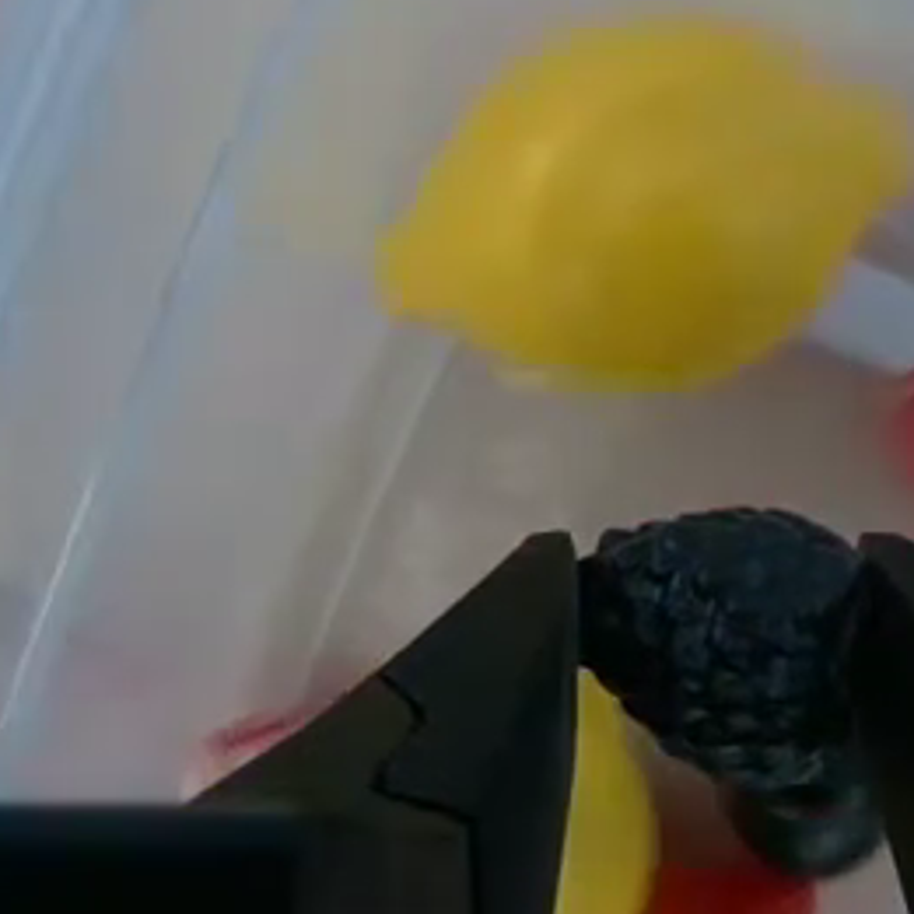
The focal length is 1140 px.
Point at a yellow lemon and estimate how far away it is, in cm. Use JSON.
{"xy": [667, 173], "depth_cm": 11.9}
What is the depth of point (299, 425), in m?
0.16
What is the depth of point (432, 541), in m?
0.16
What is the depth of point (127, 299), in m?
0.16
